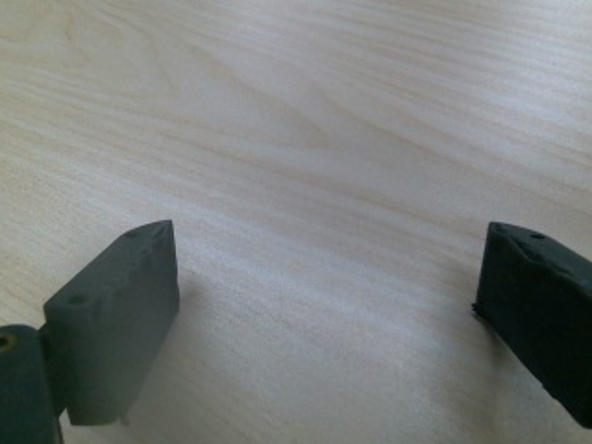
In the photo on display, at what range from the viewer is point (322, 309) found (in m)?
0.10

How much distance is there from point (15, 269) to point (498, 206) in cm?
13.7

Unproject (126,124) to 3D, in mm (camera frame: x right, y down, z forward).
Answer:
(-56, -32, 132)

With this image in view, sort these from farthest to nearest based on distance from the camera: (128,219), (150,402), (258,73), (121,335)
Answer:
(258,73) → (128,219) → (150,402) → (121,335)

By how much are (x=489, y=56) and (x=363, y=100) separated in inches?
2.12

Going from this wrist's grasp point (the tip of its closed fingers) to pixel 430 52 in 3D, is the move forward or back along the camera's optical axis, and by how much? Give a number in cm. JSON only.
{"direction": "forward", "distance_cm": 3.8}

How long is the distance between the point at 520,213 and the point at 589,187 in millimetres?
25

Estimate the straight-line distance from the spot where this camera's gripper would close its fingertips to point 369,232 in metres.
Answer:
0.01

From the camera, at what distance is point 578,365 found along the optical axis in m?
0.07

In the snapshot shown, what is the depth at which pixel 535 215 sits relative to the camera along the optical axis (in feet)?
0.38

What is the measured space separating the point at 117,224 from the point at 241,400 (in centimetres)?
6.0

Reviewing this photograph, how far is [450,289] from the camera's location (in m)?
0.11

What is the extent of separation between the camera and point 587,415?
0.209ft

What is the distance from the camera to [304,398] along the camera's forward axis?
0.304ft

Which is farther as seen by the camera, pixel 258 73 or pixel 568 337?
pixel 258 73

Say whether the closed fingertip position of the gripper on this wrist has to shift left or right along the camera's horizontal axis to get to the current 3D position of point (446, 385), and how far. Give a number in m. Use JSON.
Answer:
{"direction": "right", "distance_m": 0.027}

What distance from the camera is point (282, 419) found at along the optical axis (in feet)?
0.30

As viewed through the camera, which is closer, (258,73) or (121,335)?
(121,335)

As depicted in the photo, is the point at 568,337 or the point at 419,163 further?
the point at 419,163

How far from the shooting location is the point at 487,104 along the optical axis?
138 millimetres

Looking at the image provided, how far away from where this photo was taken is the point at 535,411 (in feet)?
0.30

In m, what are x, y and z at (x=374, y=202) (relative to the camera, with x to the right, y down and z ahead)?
(0.023, -0.006, 0.118)

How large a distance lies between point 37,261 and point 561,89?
0.18m

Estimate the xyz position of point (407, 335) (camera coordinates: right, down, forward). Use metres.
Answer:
(0.028, 0.028, 0.100)

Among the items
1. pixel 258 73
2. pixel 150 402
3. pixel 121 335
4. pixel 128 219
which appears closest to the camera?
pixel 121 335

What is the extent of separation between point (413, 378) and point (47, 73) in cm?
15.7

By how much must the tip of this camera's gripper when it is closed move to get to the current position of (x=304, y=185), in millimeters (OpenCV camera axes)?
(-6, -17, 9)
